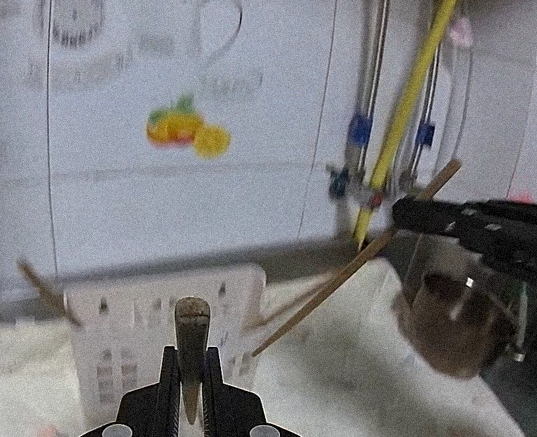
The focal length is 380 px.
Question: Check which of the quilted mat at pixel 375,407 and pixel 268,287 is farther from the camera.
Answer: Pixel 268,287.

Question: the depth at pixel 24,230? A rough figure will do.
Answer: 13 inches.

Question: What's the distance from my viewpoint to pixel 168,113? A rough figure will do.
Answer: 15 inches.

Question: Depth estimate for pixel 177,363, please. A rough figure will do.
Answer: 4 inches.

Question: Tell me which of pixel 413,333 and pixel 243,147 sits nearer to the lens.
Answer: Pixel 243,147.

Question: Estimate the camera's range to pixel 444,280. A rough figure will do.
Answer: 24 inches.

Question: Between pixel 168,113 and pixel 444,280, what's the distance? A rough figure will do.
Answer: 20 inches.

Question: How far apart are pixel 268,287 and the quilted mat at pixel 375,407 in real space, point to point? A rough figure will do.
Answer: 8 inches.

